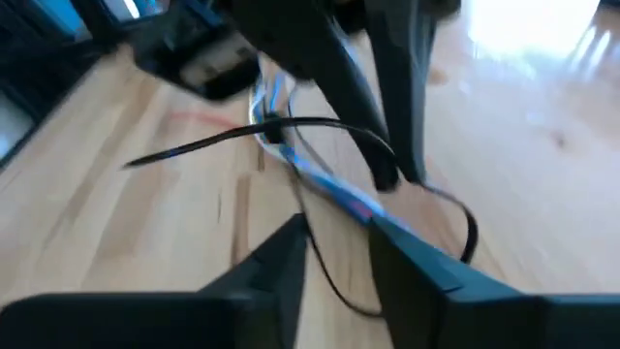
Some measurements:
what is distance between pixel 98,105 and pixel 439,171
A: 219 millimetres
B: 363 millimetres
B
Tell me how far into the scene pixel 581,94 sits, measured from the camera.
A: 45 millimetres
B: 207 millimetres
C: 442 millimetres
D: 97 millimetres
B
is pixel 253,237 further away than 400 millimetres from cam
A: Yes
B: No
B
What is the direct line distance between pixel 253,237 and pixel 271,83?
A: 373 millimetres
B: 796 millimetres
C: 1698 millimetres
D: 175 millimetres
D
